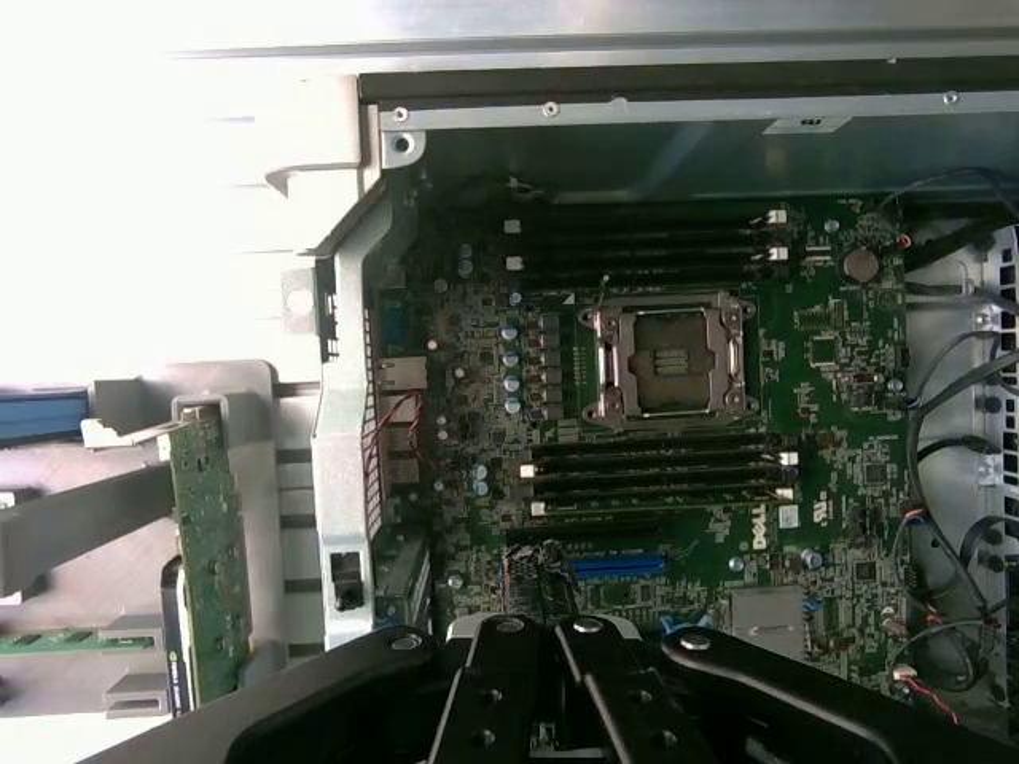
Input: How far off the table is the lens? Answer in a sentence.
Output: It's 37.4 centimetres up.
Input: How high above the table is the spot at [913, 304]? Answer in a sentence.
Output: It's 0.0 centimetres up.
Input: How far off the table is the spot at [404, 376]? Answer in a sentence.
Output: It's 4.6 centimetres up.
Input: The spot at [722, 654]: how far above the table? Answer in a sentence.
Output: It's 27.7 centimetres up.
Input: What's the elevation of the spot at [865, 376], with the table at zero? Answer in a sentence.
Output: It's 2.1 centimetres up.
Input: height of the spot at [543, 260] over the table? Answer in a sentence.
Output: Its height is 1.9 centimetres.
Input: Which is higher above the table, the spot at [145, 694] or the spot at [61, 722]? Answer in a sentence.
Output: It's the spot at [145, 694].
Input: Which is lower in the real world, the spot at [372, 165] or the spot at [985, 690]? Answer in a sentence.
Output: It's the spot at [985, 690].
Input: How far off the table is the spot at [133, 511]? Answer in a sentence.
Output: It's 4.5 centimetres up.
